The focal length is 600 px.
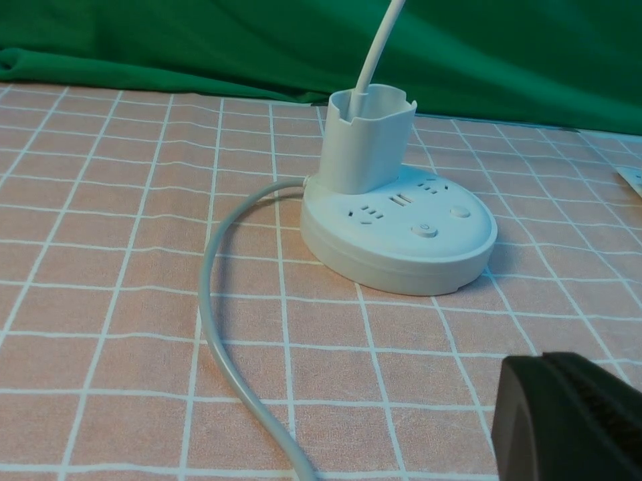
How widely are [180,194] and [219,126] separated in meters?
0.132

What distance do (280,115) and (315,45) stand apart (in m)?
0.082

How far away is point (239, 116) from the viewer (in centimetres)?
57.3

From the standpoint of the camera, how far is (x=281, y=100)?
62.3cm

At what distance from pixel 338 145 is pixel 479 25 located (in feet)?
0.980

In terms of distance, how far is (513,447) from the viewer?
4.20 inches

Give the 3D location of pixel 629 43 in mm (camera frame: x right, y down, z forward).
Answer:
(316, -202, 629)

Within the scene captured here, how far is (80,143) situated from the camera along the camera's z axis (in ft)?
1.580

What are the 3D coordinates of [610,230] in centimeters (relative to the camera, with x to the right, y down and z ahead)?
(22.9, -0.8, 48.3)

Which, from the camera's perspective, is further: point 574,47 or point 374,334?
point 574,47

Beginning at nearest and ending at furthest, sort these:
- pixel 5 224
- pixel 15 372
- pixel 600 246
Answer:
pixel 15 372 < pixel 5 224 < pixel 600 246

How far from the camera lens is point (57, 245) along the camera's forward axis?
0.367m

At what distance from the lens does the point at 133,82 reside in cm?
58.5

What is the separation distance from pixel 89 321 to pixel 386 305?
168mm

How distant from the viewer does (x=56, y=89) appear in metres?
0.564

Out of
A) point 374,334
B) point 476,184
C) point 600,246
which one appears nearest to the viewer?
point 374,334

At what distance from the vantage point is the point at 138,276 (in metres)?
0.353

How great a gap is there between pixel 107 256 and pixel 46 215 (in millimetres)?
62

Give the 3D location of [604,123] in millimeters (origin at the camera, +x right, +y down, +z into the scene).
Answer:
(306, -126, 661)

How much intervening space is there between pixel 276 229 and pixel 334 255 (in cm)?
5.8

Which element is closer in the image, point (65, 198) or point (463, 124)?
point (65, 198)

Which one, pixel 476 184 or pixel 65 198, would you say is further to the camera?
pixel 476 184

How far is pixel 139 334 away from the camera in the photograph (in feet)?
1.028
